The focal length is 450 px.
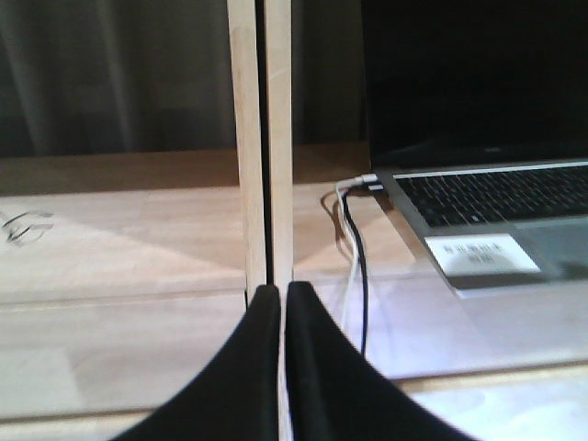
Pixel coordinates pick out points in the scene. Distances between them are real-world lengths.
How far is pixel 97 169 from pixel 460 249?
0.452 m

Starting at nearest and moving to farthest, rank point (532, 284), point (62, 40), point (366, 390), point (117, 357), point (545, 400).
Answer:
1. point (366, 390)
2. point (532, 284)
3. point (117, 357)
4. point (545, 400)
5. point (62, 40)

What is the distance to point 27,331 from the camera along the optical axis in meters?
0.402

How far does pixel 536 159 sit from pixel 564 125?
0.197 ft

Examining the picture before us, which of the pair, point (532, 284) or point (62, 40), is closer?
point (532, 284)

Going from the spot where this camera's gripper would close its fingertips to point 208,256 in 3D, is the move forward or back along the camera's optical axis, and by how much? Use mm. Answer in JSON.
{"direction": "forward", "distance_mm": 293}

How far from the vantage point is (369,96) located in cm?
54.8

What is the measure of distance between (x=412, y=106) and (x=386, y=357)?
294 mm

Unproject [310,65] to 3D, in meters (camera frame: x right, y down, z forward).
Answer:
(0.041, -0.207, 0.691)

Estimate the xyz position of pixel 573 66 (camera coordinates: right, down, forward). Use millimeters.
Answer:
(364, -171, 574)

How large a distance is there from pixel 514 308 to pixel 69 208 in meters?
0.473

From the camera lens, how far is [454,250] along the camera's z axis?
40.3cm

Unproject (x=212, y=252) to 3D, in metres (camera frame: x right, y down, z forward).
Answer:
(-0.066, 0.047, 0.421)

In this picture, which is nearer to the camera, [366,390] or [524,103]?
[366,390]

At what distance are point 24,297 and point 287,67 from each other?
11.40 inches

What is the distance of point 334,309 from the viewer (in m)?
0.420

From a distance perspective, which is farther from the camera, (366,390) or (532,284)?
(532,284)

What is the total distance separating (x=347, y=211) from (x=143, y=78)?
41.6 centimetres

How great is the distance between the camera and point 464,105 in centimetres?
55.8

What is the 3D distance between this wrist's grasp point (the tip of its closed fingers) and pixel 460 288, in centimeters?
27.8

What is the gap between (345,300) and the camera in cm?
40.7

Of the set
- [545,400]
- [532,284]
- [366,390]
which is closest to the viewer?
[366,390]

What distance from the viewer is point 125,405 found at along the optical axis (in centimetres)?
45.7

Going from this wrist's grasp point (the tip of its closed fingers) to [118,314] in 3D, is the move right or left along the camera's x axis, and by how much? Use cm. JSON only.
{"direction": "left", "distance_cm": 14.6}

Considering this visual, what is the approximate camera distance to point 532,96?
56.9 centimetres

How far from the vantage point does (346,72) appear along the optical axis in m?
0.702

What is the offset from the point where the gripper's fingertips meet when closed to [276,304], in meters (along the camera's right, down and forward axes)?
(-0.002, -0.007, -0.018)
